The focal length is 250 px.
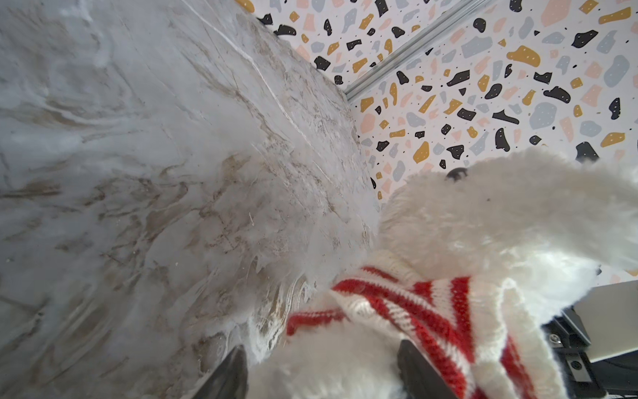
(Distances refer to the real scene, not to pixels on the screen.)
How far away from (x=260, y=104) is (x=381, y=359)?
1.400 ft

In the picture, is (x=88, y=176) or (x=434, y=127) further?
(x=434, y=127)

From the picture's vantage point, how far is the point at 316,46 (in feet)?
2.23

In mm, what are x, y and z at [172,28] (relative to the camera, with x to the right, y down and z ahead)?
(-192, -209, 344)

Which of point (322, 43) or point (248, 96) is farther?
point (322, 43)

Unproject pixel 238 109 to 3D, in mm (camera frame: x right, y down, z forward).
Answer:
(-123, -127, 389)

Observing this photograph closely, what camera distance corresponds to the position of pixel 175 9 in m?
0.36

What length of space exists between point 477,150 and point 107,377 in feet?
2.71

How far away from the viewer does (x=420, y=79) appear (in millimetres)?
770

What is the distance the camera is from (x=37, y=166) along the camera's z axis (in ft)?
0.62

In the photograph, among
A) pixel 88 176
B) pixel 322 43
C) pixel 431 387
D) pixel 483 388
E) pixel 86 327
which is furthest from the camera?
pixel 322 43

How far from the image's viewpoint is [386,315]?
0.311 ft

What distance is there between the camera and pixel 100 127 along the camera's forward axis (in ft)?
0.76

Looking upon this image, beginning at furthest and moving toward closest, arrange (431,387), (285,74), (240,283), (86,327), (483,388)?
(285,74)
(240,283)
(86,327)
(483,388)
(431,387)

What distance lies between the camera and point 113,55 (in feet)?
0.88

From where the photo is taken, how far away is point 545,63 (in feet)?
2.06

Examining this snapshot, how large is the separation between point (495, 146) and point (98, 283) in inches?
32.66

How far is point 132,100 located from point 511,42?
843 mm

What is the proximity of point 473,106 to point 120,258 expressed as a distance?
826mm

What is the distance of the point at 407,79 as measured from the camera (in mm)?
789

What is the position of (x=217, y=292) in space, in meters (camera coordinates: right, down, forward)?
(-0.109, 0.094, 0.260)

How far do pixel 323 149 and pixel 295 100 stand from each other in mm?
111
